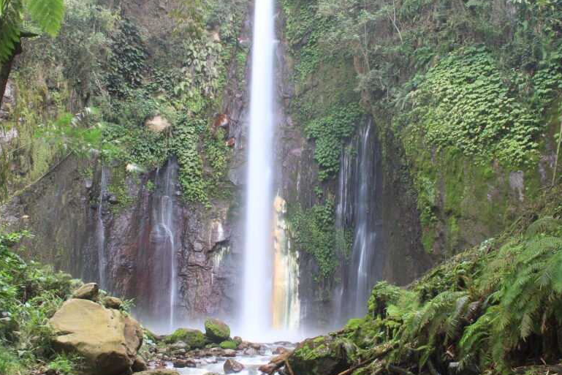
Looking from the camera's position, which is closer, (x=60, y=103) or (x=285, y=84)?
(x=60, y=103)

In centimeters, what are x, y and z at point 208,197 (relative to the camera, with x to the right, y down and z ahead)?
(-278, 39, 2031)

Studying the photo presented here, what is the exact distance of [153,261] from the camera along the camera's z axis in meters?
18.7

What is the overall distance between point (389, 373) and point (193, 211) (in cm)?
1300

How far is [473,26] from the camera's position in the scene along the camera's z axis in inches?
649

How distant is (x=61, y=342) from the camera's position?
765 centimetres

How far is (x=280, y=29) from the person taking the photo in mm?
23113

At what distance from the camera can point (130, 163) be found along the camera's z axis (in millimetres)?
19137

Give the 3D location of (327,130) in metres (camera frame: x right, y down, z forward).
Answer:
(1.75, -2.18, 20.51)

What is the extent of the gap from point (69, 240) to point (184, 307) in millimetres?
4701

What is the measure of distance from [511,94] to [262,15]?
1204 cm

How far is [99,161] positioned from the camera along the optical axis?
18377 mm

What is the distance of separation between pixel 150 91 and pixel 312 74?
658 centimetres

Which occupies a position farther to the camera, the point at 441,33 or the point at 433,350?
the point at 441,33

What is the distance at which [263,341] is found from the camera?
56.9 ft

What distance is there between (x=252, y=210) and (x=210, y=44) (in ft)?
24.9

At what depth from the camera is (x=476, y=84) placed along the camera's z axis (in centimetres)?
1519

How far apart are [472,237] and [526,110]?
3678 mm

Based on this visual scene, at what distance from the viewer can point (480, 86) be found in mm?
15134

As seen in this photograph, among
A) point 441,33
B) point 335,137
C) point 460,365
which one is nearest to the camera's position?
point 460,365

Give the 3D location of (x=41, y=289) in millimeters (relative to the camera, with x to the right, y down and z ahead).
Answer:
(-4403, 1865, 9613)

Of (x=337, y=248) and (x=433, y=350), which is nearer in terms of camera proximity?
(x=433, y=350)

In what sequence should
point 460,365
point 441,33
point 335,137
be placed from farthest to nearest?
point 335,137
point 441,33
point 460,365
